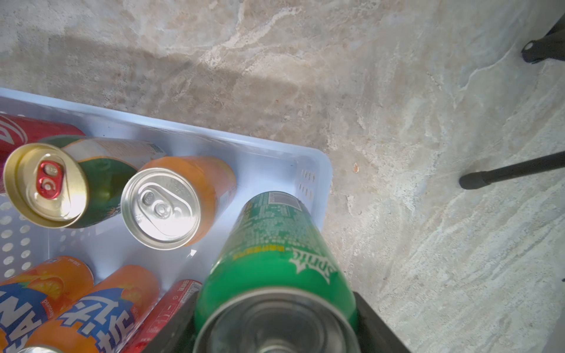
Q: Need depth of the green can at pixel (x=275, y=244) from the camera.
A: 7.6 centimeters
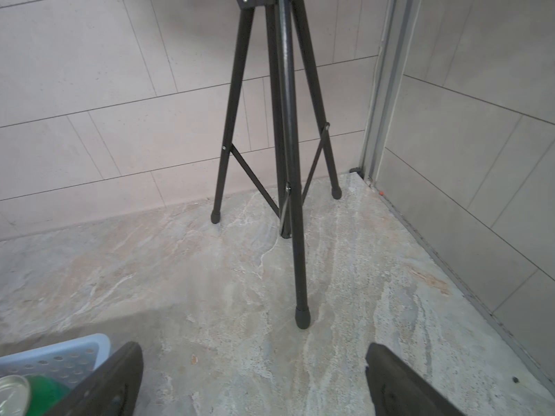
Q: Need depth of the point at (x=336, y=79) from the camera.
A: 44.4 centimeters
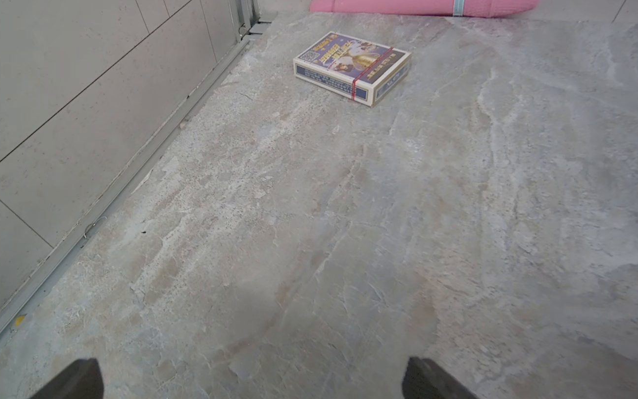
Q: Need depth of the little card box at pixel (x=353, y=67) from the camera.
A: 29.4 centimeters
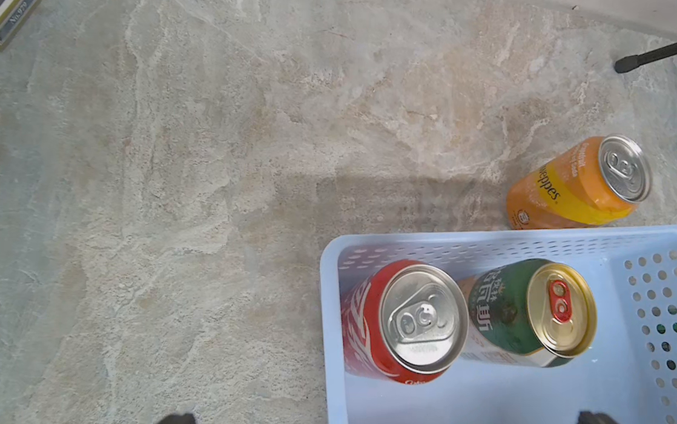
Q: Need depth of the red can at pixel (x=403, y=319) from the camera.
A: 21.3 centimeters
